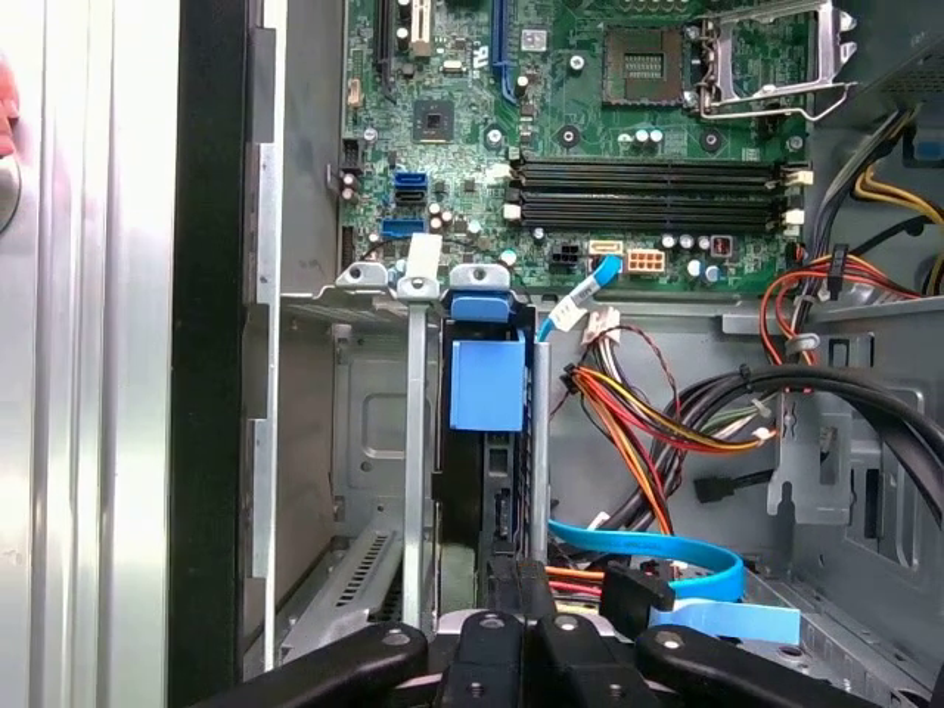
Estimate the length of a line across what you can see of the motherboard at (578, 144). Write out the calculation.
Real span: about 24.5 cm
Opposite edges: (344, 140), (804, 148)
Apparent span = sqrt((804 - 344)^2 + (148 - 140)^2) = 460 px
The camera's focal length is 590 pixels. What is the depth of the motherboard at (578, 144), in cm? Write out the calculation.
Distance from the camera = focal length * real span / apparent span = 590 * 24.5 / 460 = 31.4 cm
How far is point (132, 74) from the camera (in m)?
0.33
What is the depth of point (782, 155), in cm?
30.9
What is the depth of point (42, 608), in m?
0.34
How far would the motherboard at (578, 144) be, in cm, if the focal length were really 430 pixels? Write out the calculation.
Distance from the camera = focal length * real span / apparent span = 430 * 24.5 / 460 = 22.9 cm
